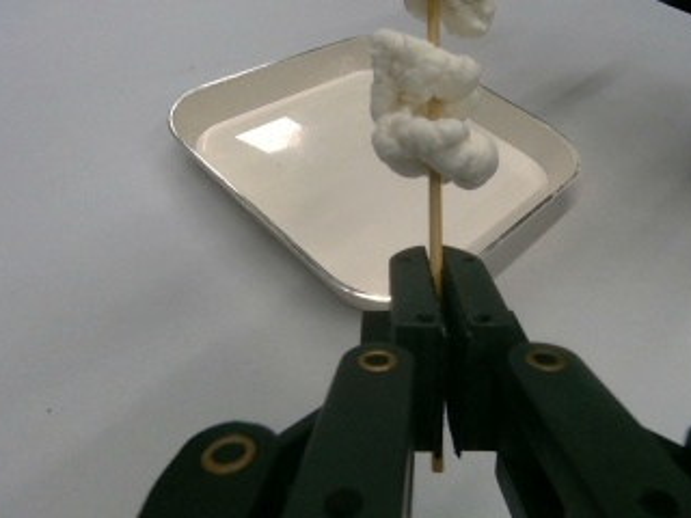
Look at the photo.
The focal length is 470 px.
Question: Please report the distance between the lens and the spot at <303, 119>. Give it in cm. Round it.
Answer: 24 centimeters

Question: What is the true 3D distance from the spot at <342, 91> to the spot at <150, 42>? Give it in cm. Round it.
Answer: 12 centimeters

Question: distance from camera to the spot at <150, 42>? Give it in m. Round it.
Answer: 0.28 meters

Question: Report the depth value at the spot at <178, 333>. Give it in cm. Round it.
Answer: 16 centimeters

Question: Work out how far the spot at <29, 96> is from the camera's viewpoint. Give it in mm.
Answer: 239 millimeters

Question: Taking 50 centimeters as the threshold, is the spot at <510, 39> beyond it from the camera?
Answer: no

